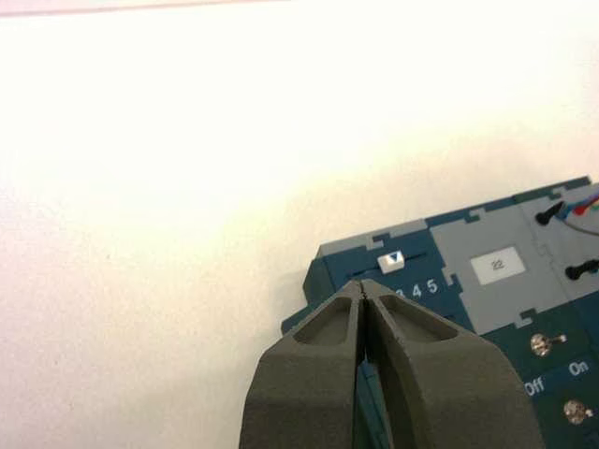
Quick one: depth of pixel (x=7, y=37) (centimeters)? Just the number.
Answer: 51
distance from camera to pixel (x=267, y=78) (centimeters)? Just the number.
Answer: 52
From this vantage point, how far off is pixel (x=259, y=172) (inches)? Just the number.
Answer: 18
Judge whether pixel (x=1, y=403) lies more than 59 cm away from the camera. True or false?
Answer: False
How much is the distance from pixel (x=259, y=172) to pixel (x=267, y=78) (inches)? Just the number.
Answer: 5
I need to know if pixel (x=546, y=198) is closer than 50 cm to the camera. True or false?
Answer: True
